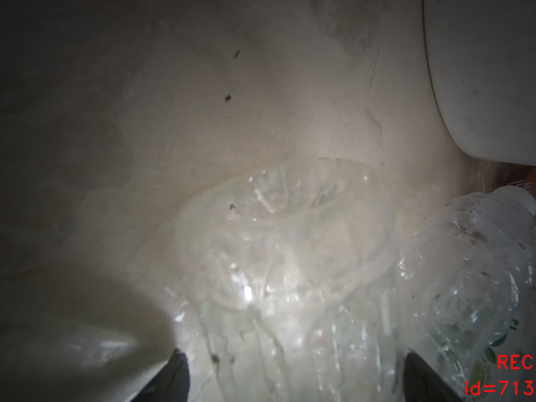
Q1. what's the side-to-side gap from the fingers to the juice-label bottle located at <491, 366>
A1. 124 millimeters to the right

